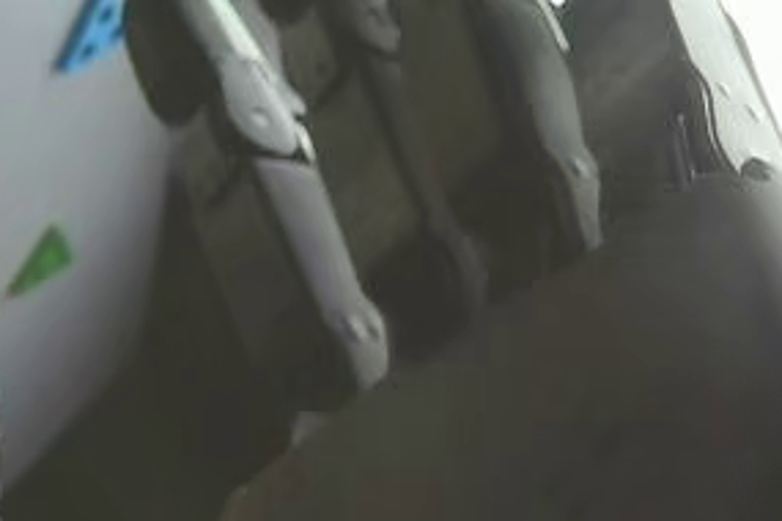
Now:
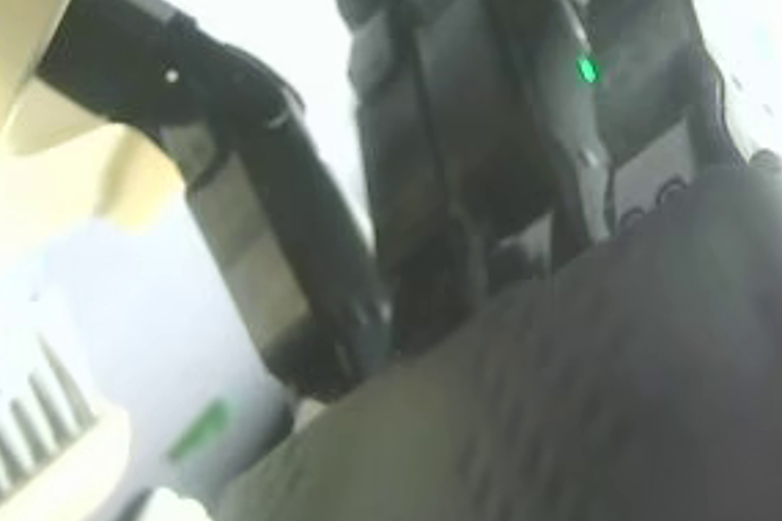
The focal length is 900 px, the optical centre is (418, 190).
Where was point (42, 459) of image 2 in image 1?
out of view
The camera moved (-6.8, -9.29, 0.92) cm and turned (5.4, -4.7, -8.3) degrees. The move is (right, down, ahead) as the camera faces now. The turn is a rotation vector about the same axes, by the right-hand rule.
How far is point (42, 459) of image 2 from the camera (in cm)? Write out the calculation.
Same point in image 1: out of view, so can't triangulate
Depth by eye: about 33.1 cm
